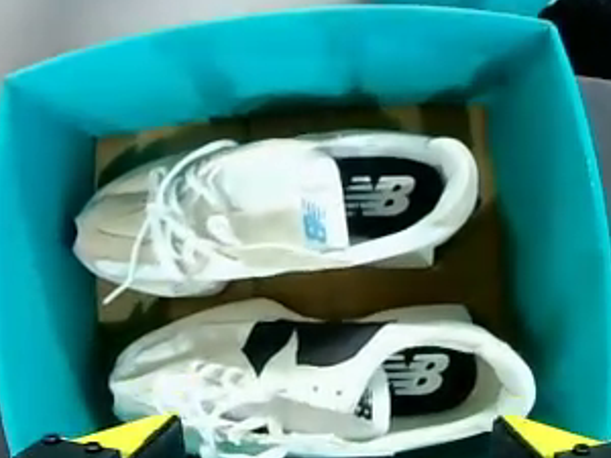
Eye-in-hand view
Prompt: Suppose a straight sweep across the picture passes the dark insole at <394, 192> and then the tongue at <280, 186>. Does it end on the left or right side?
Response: left

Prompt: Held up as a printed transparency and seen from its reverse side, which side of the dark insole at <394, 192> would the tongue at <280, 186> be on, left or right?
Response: right

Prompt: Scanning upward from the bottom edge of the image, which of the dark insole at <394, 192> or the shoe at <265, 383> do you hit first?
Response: the shoe

